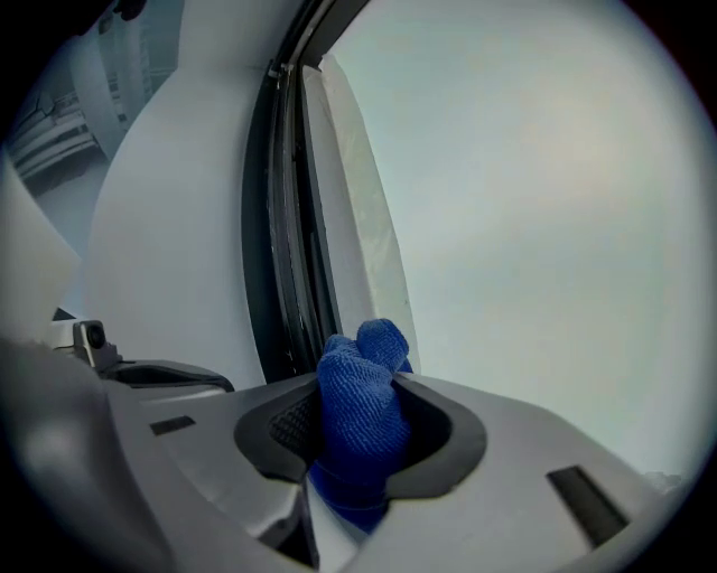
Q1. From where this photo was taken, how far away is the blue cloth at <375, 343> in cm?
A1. ~10.1 centimeters

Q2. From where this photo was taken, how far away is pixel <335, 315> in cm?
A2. ~17.9 centimeters

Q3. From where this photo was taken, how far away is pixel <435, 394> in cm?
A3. ~6.7 centimeters

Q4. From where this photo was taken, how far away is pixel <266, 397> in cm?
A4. ~6.1 centimeters

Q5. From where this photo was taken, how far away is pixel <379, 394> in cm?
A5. ~7.5 centimeters

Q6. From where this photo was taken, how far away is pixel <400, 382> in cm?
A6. ~8.3 centimeters

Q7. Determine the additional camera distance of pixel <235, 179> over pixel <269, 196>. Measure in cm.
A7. ~2.9 centimeters

